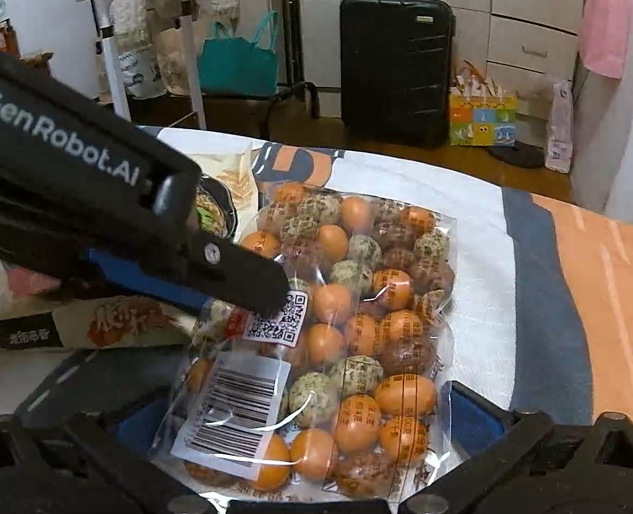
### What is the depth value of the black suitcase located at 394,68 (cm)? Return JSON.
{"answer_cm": 121.1}

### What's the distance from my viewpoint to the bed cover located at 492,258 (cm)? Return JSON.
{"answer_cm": 19.0}

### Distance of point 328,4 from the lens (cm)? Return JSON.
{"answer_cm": 130.6}

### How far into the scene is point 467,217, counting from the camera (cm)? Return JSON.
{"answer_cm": 23.1}

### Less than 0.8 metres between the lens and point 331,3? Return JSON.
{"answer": false}

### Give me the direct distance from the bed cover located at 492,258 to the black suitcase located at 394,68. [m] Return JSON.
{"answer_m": 1.208}

